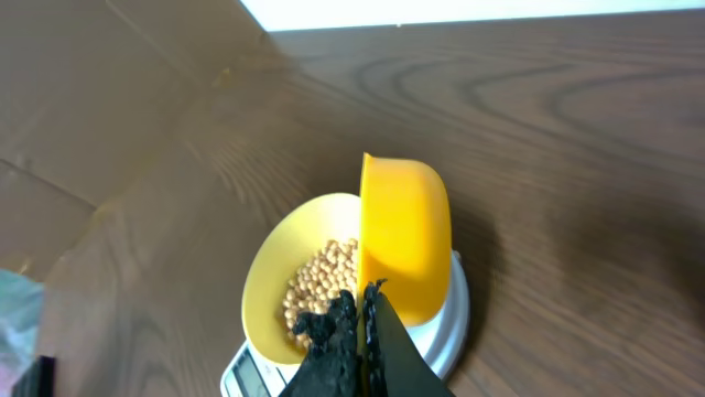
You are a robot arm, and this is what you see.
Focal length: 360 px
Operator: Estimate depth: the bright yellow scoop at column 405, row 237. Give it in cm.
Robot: 10.9 cm
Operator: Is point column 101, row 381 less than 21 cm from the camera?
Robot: no
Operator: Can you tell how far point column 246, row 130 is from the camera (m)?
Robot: 0.637 m
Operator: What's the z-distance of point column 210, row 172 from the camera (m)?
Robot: 0.622 m
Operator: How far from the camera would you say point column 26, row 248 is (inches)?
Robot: 31.7 in
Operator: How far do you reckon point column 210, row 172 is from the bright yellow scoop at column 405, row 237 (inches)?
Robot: 22.7 in
